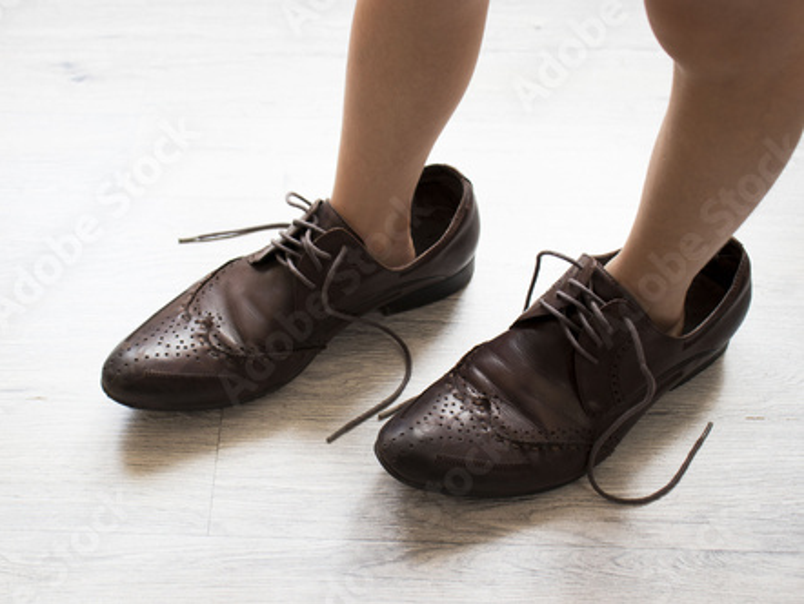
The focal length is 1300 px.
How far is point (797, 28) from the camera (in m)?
0.701
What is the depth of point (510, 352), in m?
0.829
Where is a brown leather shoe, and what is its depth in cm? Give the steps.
Pixel: (561, 386)
Edges: (397, 477), (750, 281)
Size in pixels = sqrt((750 - 397)^2 + (477 - 281)^2) = 404 px
Real size: about 25.5 cm
Depth = focal length * real size / size in pixels = 1300 * 25.5 / 404 = 82.1 cm
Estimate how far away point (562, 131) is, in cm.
112.2
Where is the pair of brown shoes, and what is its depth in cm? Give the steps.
Pixel: (484, 395)
Edges: (130, 335), (703, 368)
Size in pixels = sqrt((703 - 130)^2 + (368 - 335)^2) = 574 px
Real size: about 37.1 cm
Depth = focal length * real size / size in pixels = 1300 * 37.1 / 574 = 84.0 cm
